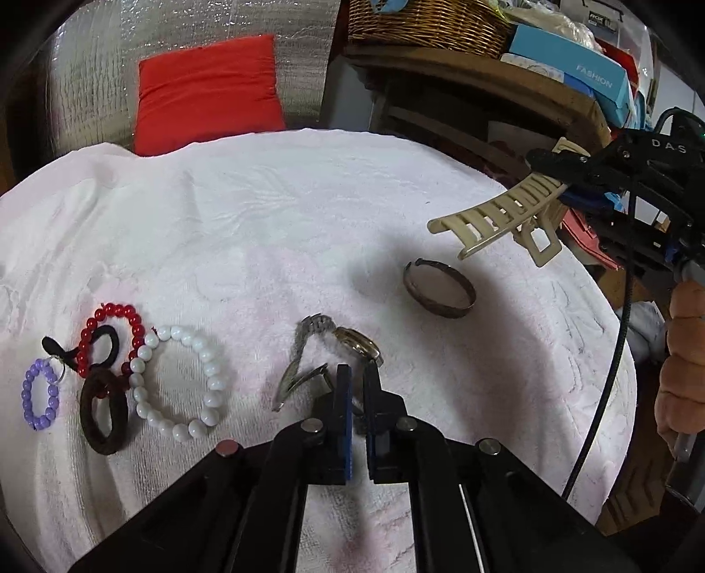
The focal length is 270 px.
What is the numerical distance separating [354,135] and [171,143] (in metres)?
0.431

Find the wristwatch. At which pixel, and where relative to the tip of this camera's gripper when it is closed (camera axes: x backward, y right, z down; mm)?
[352,346], offset (-27, 2, -8)

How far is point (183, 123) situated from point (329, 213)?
0.540 metres

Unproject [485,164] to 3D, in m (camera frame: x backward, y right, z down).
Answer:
(-0.673, 0.409, -0.416)

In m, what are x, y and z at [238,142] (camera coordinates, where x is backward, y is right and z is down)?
(-0.413, -0.210, -0.298)

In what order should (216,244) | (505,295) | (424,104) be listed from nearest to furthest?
1. (216,244)
2. (505,295)
3. (424,104)

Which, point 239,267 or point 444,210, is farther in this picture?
point 444,210

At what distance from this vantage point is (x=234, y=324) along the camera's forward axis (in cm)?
16.4

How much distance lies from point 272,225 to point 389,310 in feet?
0.433

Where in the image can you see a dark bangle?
(439, 287)

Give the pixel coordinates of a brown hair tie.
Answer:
(104,412)

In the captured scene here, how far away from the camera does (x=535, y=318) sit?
0.711ft

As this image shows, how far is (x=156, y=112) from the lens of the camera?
0.414 m

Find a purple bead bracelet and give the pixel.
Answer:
[39, 394]

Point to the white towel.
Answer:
(247, 229)

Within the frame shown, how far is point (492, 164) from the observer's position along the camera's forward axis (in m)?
0.632

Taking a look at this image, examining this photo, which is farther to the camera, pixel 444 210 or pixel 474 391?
pixel 444 210

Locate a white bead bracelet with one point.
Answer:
(178, 383)

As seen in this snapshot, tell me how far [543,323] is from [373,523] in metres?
0.228

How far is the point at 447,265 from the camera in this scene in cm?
23.6

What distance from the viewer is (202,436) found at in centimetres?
11.6

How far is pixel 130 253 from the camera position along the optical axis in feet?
0.625

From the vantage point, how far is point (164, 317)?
15.7 cm
